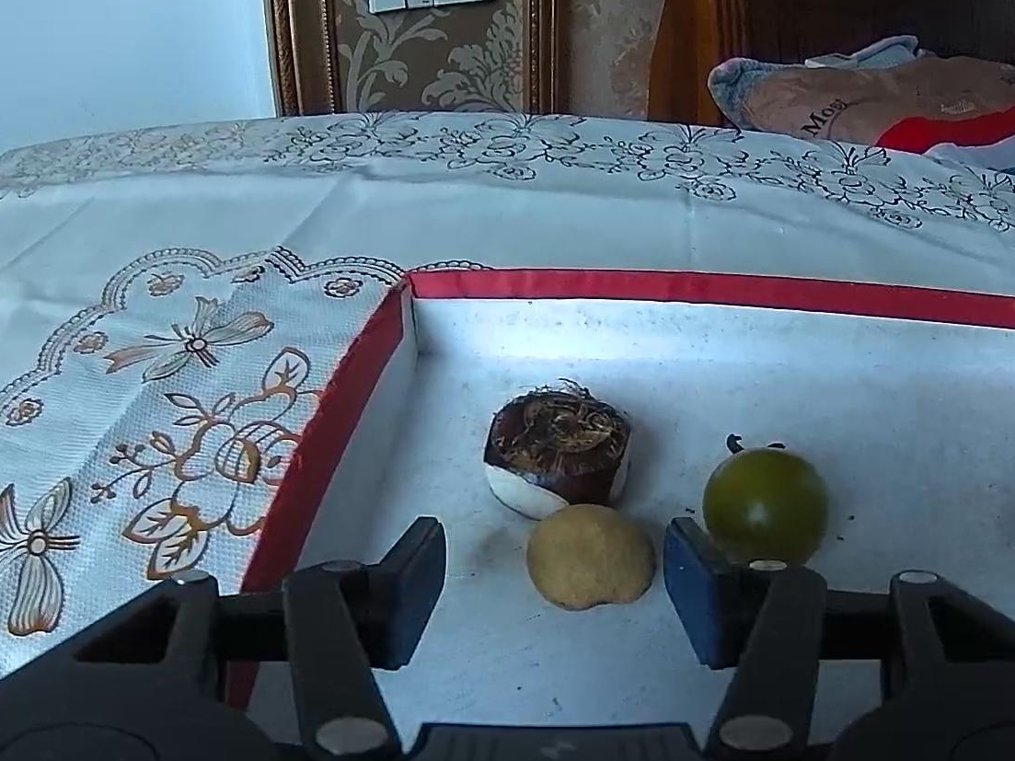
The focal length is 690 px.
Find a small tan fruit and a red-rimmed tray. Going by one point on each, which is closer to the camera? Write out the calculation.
Small tan fruit: at (591, 557), depth ≈ 15.9 cm
Red-rimmed tray: at (747, 292), depth ≈ 24.3 cm
Depths: 15.9 < 24.3
Closer: small tan fruit
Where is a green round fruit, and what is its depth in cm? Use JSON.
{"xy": [766, 506], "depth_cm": 16.6}
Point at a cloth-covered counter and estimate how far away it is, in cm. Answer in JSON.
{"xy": [103, 327], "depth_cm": 27.7}
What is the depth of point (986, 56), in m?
1.61
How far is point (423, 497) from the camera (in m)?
0.20
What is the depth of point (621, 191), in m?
0.39
